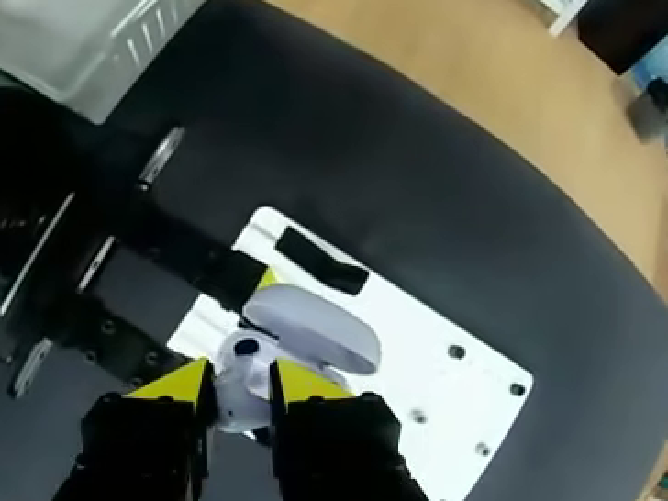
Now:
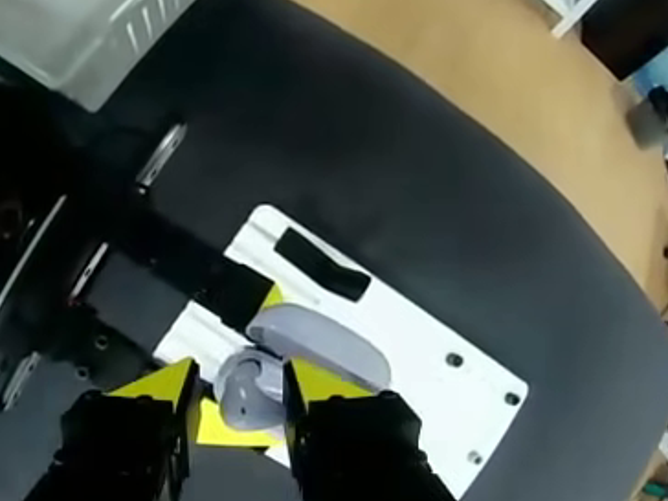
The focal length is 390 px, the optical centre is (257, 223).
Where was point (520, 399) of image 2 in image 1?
[525, 389]
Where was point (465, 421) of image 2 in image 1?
[469, 412]
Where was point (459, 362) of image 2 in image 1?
[462, 354]
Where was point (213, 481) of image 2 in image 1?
[227, 477]
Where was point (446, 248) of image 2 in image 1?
[443, 243]
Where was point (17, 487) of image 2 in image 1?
[31, 485]
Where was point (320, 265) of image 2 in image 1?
[319, 261]
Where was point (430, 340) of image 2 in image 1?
[431, 332]
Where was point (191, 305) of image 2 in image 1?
[198, 302]
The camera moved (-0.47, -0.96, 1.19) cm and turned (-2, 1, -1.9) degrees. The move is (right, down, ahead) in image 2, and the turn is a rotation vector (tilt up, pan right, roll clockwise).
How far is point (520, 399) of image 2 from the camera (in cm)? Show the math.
In image 1: (525, 389)
Lens distortion: too large to triangulate
Estimated depth ≈ 26.5 cm
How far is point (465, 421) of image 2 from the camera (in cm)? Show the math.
In image 1: (469, 412)
Lens distortion: too large to triangulate
Estimated depth ≈ 26.2 cm
